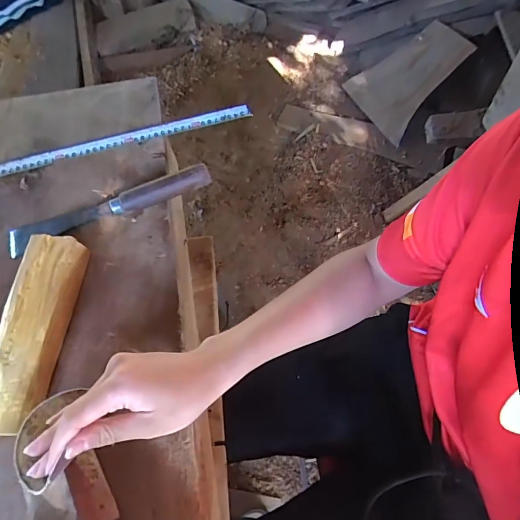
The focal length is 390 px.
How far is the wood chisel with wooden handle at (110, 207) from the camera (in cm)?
49.6
